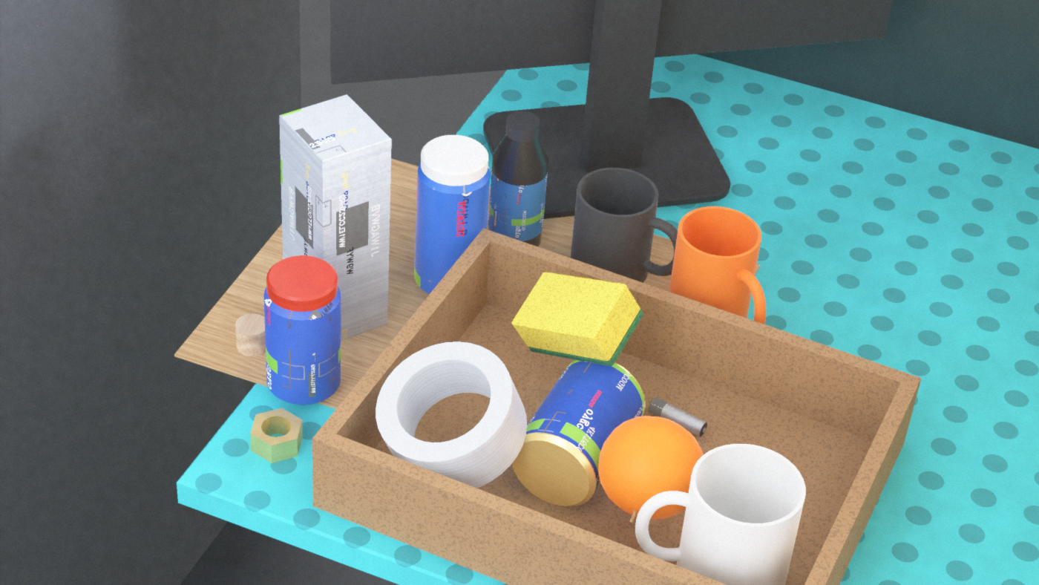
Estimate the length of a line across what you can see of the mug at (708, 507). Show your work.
Physical size ≈ 10.8 cm
Opposite edges: (654, 495), (798, 527)
Size in the image = √((798 − 654)² + (527 − 495)²) = 148 px
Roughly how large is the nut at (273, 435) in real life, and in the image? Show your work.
Physical size ≈ 4.2 cm
Opposite edges: (250, 437), (302, 434)
Size in the image = √((302 − 250)² + (437 − 434)²) = 52 px
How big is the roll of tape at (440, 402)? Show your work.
Physical size ≈ 11.8 cm
Opposite edges: (385, 381), (525, 435)
Size in the image = √((525 − 385)² + (435 − 381)²) = 150 px
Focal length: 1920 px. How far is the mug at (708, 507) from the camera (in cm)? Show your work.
Depth = focal length × physical size ÷ size in the image = 1920 × 10.8 ÷ 148 = 140.1 cm
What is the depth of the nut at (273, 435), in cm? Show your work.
Depth = focal length × physical size ÷ size in the image = 1920 × 4.2 ÷ 52 = 155.1 cm
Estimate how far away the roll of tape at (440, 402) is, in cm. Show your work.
Depth = focal length × physical size ÷ size in the image = 1920 × 11.8 ÷ 150 = 151.0 cm
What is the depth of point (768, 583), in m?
1.436
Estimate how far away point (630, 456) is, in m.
1.455
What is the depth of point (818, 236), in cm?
183.6
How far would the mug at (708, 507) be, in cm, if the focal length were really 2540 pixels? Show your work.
Depth = focal length × physical size ÷ size in the image = 2540 × 10.8 ÷ 148 = 185.4 cm
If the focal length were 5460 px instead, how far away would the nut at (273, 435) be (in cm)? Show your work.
Depth = focal length × physical size ÷ size in the image = 5460 × 4.2 ÷ 52 = 441.0 cm
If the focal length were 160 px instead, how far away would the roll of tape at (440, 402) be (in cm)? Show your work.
Depth = focal length × physical size ÷ size in the image = 160 × 11.8 ÷ 150 = 12.6 cm
